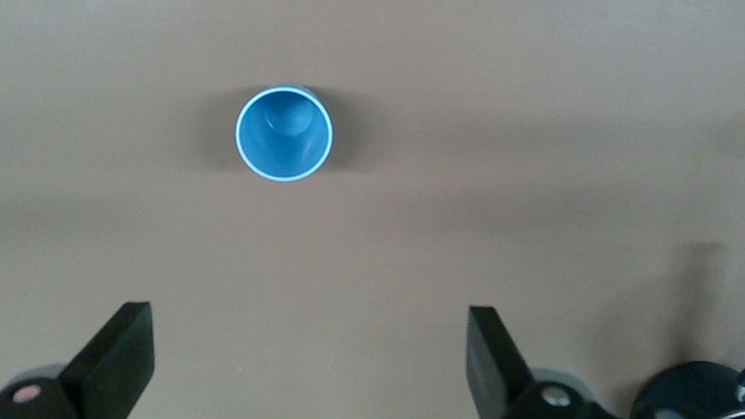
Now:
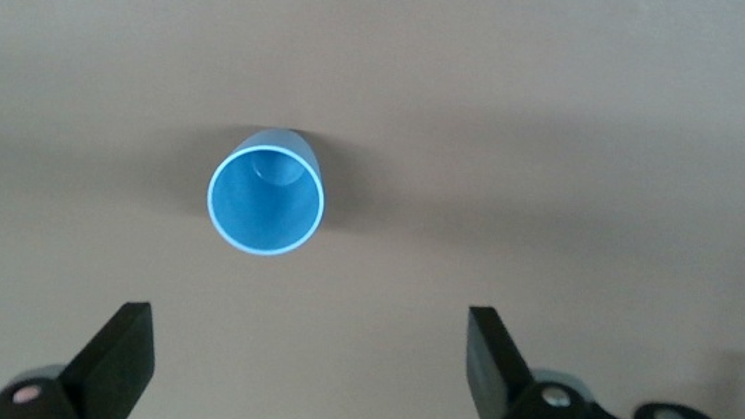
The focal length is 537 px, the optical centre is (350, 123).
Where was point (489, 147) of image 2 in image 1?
[467, 84]
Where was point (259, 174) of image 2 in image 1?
[273, 127]
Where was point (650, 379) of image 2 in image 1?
[628, 276]
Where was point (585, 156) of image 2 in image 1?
[549, 84]
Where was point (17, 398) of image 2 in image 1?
on the gripper
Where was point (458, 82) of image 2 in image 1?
[434, 30]
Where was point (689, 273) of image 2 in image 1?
[650, 178]
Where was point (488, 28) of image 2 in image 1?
out of view
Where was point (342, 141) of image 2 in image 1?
[341, 92]
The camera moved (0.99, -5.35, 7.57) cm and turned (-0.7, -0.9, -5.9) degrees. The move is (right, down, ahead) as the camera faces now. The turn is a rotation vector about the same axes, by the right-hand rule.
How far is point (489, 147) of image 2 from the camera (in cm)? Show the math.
Same point in image 1: (467, 84)
Lens distortion: small
Corrected for the turn = (467, 84) rotated by (0.7, 0.9, 5.9) degrees = (480, 90)
Parallax in y = 90 - 147 = -57 px
Pixels from centre = 90 - 123 = -33 px
Depth = (focal length · move down - pixels from centre · move ahead) / parallax = (537 · (-5.35) - (-33) · 7.57) / (-57) = (-2872.95 - (-249.81)) / (-57) = -2623.14 / (-57) = 46.0 cm
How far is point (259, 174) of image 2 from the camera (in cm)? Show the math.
Same point in image 1: (273, 127)
Lens distortion: small
Corrected for the turn = (273, 127) rotated by (0.7, 0.9, 5.9) degrees = (282, 113)
Parallax in y = 113 - 174 = -61 px
Pixels from centre = 113 - 123 = -10 px
Depth = (focal length · move down - pixels from centre · move ahead) / parallax = (537 · (-5.35) - (-10) · 7.57) / (-61) = (-2872.95 - (-75.7)) / (-61) = -2797.25 / (-61) = 45.9 cm
